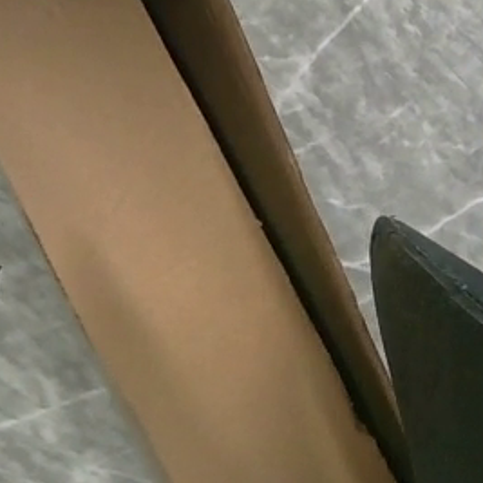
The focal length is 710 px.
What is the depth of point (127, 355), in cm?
20.5
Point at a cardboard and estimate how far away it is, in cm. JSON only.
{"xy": [85, 22], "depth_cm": 21.4}
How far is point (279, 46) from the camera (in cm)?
44.2
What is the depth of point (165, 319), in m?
0.21
